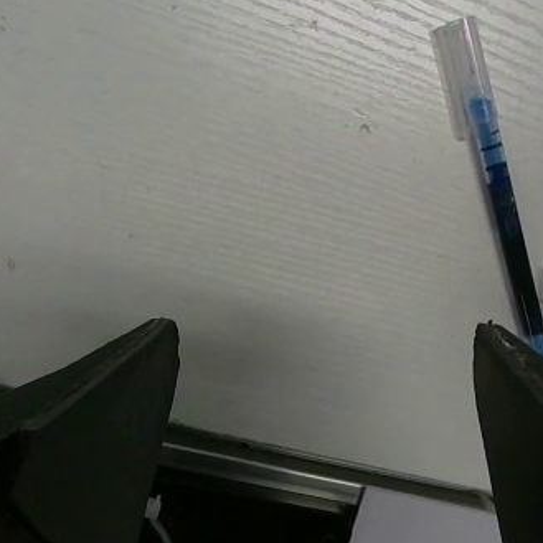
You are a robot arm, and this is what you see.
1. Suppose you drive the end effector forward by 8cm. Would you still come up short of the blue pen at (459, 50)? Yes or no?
Yes
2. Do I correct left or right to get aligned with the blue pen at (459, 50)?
right
